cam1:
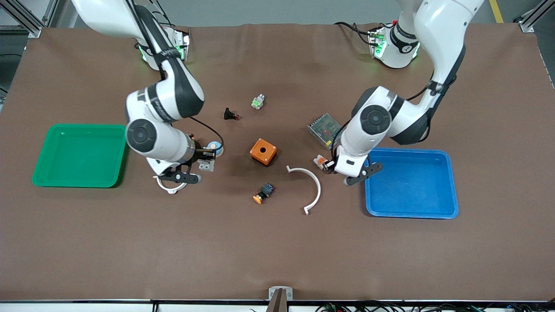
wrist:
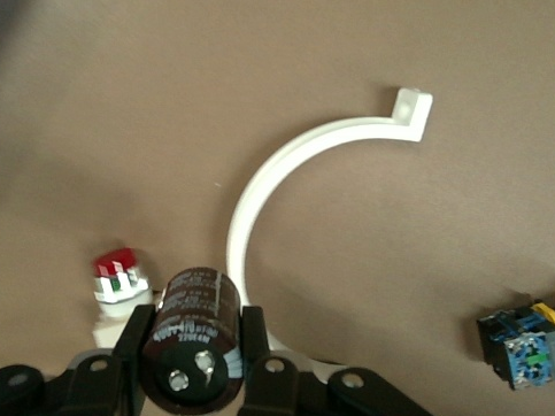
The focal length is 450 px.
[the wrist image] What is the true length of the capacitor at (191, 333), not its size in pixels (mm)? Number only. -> 48
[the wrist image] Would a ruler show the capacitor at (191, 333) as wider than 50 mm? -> Nope
